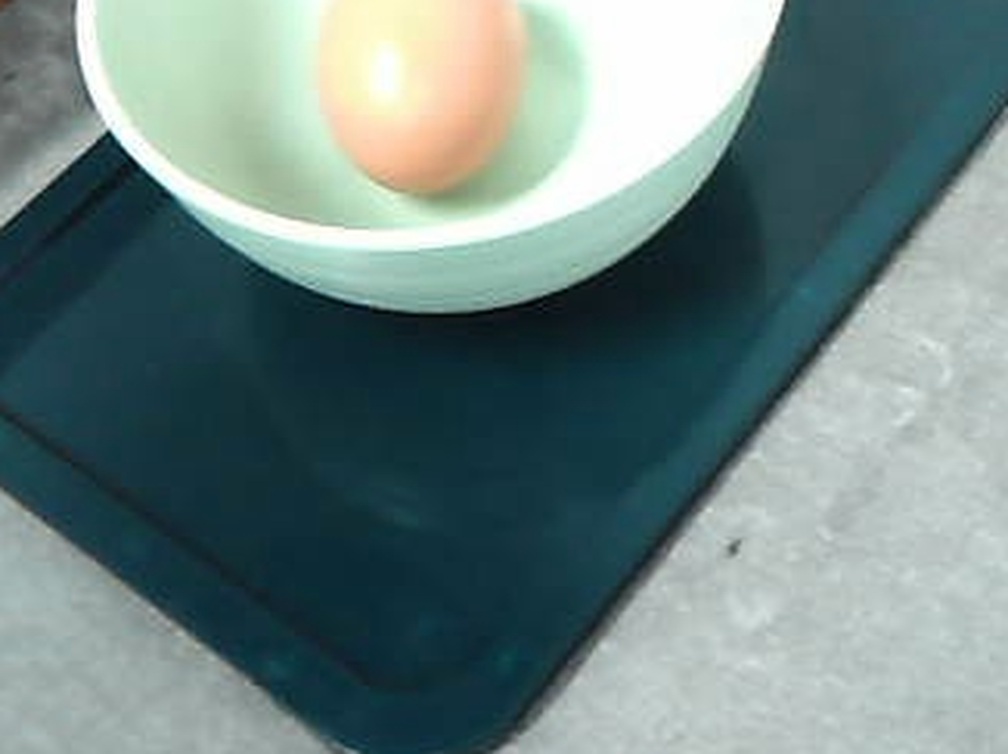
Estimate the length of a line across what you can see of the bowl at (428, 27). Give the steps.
Actual size ≈ 12.6 cm
Endpoints: (79, 27), (773, 27)
Size in the image = 773 - 79 = 694 px
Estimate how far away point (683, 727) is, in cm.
25.6
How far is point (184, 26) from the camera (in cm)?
28.3
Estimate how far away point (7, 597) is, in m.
0.28
